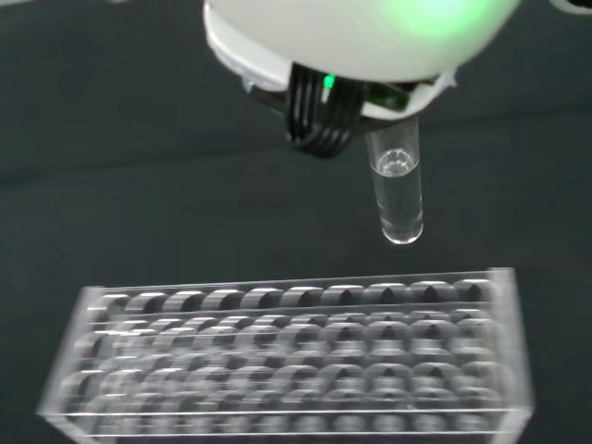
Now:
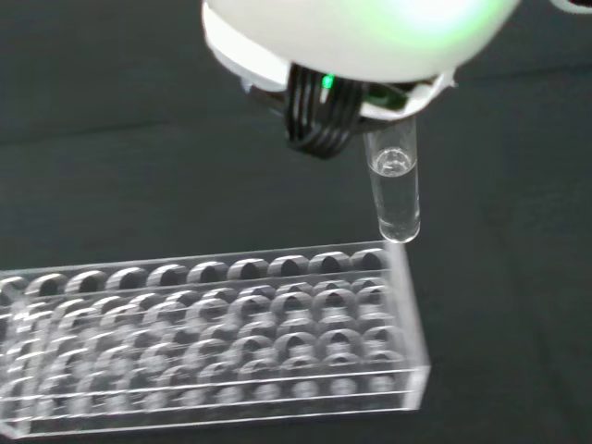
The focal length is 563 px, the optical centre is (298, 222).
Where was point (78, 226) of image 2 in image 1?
[177, 246]
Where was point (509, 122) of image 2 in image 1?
out of view
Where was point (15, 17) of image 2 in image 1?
[121, 48]
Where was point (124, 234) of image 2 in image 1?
[221, 256]
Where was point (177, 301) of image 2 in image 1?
[271, 324]
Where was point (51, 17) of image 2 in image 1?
[155, 48]
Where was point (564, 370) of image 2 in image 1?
out of view
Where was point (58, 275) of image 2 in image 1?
[160, 293]
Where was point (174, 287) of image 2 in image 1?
[269, 310]
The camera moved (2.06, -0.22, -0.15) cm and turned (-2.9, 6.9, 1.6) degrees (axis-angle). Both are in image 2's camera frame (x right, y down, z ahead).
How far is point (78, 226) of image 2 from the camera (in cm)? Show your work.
Match in image 1: (177, 246)
Lens distortion: small
Corrected for the turn = (177, 246) rotated by (2.9, -6.9, -1.6) degrees = (104, 222)
Disparity in x = 104 - 78 = 26 px
Pixels from centre = 104 - 298 = -194 px
Depth = (focal length · move right - pixels from centre · move ahead) / disparity = (563 · 2.06 - (-194) · (-0.15)) / 26 = (1159.78 - 29.1) / 26 = 1130.68 / 26 = 43.5 cm
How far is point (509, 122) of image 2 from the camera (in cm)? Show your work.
Match in image 1: out of view, so can't triangulate
Depth ≈ 48.2 cm
